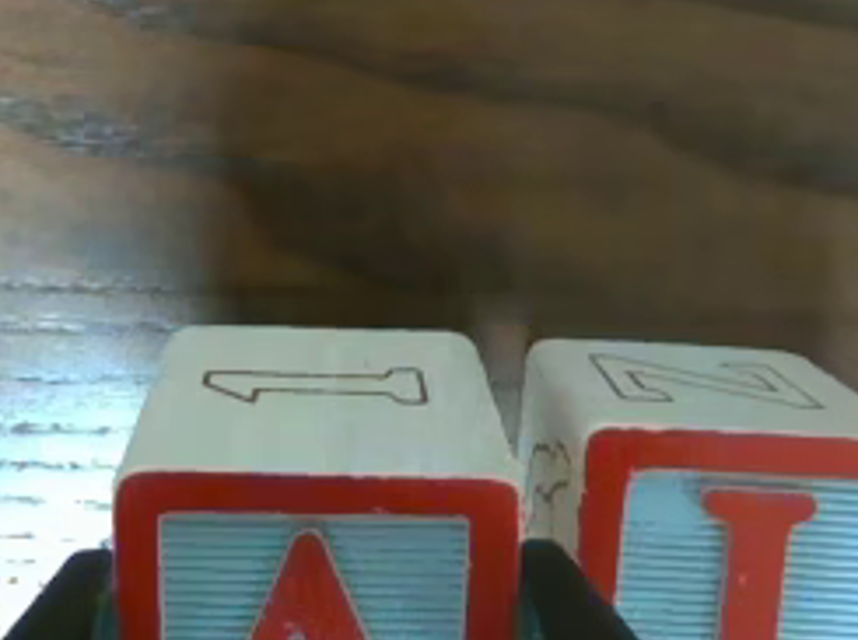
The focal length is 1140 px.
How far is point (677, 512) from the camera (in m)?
0.096
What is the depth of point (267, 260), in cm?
12.6
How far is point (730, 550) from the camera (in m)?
0.096
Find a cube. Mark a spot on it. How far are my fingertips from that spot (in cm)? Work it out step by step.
Where the fingertips would meet: pixel (294, 639), depth ~ 9.5 cm
Cube: pixel (320, 470), depth ~ 8.0 cm
Forward = object depth - fingertip depth = 8.0 - 9.5 = -1.5 cm
Right of the fingertips ~ 0.2 cm
Down from the fingertips ~ -1.7 cm
Straight-line distance = sqrt(forward**2 + right**2 + down**2) = sqrt((-1.5)**2 + 0.2**2 + (-1.7)**2) = 2.3 cm
